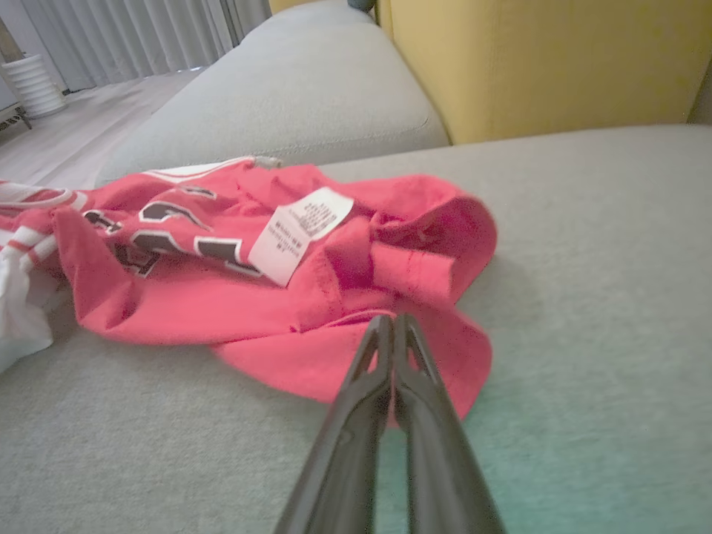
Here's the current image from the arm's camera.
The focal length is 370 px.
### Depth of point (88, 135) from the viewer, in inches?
85.7 in

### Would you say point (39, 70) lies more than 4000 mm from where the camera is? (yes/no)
no

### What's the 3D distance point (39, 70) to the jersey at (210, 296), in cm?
361.9 cm

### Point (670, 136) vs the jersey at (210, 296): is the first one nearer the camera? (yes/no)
no

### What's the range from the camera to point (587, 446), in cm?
12.3 cm

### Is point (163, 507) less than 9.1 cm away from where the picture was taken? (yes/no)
no

